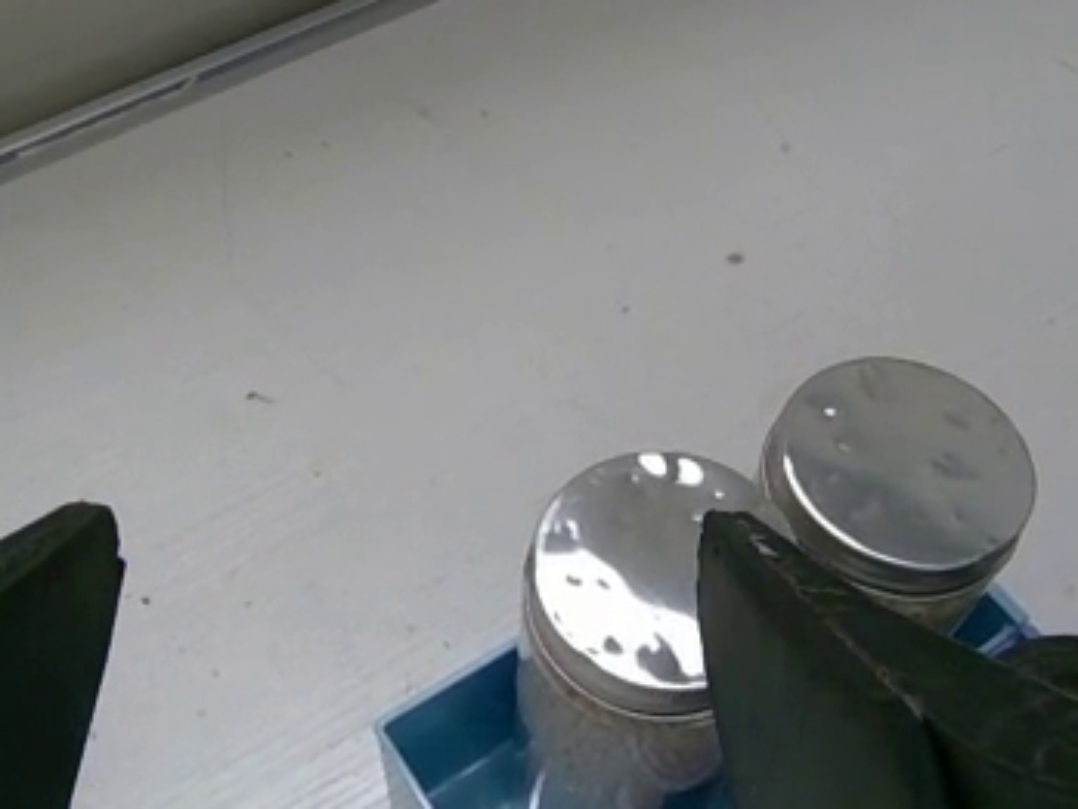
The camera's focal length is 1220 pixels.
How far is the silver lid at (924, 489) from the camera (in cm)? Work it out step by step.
Real size ≈ 5.5 cm
Edges: (783, 413), (1014, 539)
Apparent size = √((1014 - 783)² + (539 - 413)²) = 263 px
Depth = focal length × real size / apparent size = 1220 × 5.5 / 263 = 25.5 cm
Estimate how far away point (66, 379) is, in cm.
47.9
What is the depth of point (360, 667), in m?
0.406
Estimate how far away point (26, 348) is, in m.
0.488
